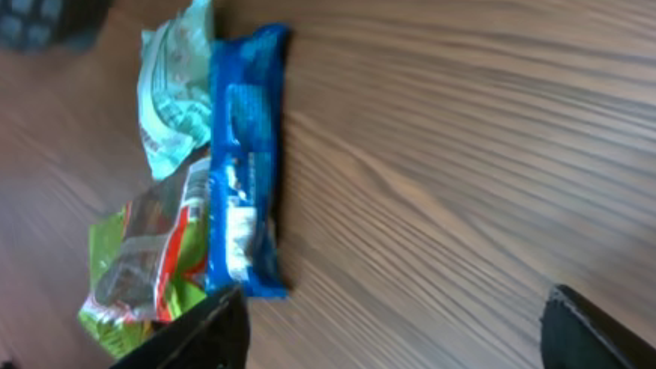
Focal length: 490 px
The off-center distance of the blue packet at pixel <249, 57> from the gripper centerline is 3.9 inches left.
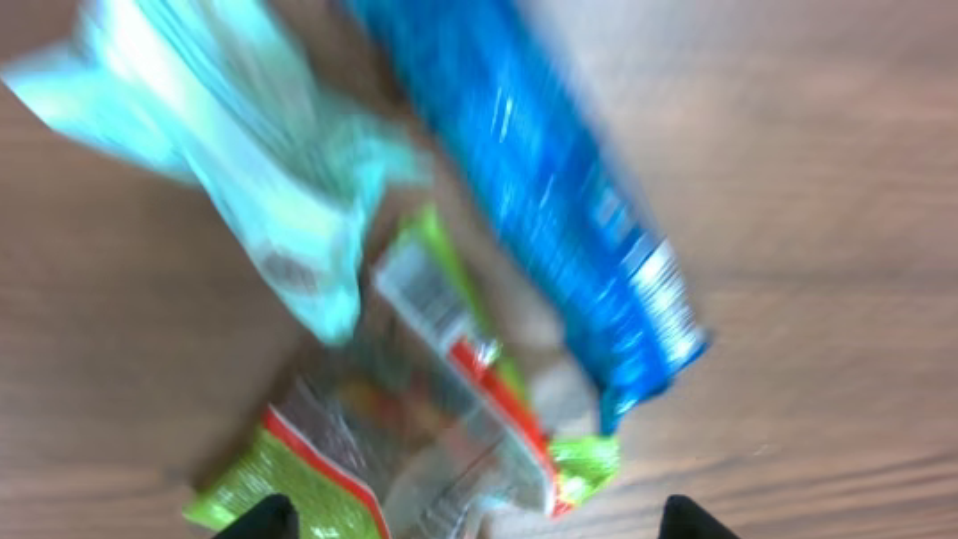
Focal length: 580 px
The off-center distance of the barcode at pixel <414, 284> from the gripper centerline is 0.8 inches left.
